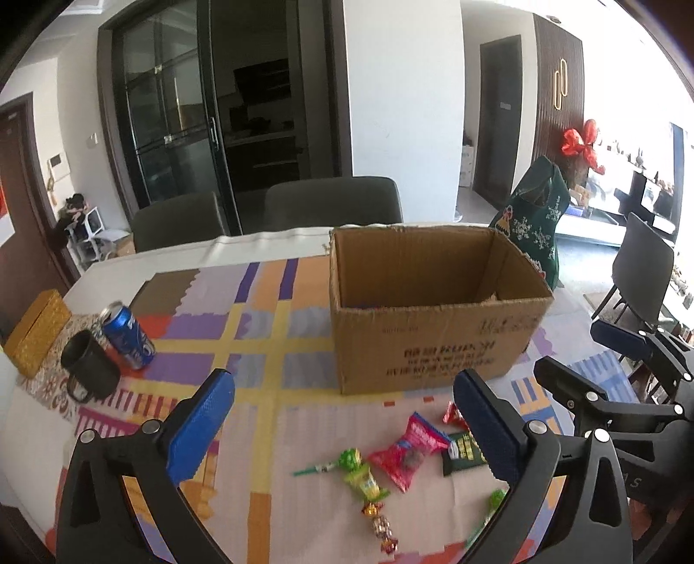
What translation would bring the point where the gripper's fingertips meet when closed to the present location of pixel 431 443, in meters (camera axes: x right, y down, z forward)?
(0.091, 0.119, 0.106)

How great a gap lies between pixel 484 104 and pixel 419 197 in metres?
2.47

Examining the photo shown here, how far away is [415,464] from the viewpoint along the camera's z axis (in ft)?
0.74

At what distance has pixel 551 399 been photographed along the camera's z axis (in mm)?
268

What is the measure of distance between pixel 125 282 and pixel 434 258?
2.498 feet

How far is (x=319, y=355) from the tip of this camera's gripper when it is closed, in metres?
0.24

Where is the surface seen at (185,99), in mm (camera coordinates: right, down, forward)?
(-918, -1134, 1025)

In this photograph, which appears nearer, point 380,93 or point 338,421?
point 338,421

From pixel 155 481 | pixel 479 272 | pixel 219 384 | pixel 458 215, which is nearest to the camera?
pixel 155 481

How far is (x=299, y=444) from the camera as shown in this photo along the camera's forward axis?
26.5 cm

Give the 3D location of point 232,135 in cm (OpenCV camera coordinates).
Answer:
(-146.7, -211.4, 284.5)

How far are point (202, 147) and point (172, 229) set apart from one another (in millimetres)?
870

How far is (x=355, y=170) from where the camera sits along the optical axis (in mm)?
1273

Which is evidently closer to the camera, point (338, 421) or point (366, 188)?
point (338, 421)

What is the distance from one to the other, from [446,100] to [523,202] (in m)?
1.10

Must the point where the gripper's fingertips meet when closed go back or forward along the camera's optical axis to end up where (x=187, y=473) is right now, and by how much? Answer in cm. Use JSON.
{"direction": "back", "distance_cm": 7.0}

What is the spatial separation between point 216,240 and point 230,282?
0.741 feet

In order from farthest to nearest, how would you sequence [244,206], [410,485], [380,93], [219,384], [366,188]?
[244,206] → [380,93] → [366,188] → [410,485] → [219,384]

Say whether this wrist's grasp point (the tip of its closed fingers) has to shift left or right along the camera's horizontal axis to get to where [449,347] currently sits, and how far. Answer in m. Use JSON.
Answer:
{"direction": "right", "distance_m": 0.106}

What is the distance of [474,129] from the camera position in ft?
8.82

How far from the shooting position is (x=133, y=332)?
31.2 cm

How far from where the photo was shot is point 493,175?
2.73m

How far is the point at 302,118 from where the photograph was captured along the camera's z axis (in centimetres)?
128.8

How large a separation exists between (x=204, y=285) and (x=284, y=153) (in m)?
2.96

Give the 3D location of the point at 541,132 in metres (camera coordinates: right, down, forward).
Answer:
(1.808, -1.483, 1.578)

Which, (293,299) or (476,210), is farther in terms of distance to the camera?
(476,210)

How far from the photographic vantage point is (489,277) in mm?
353
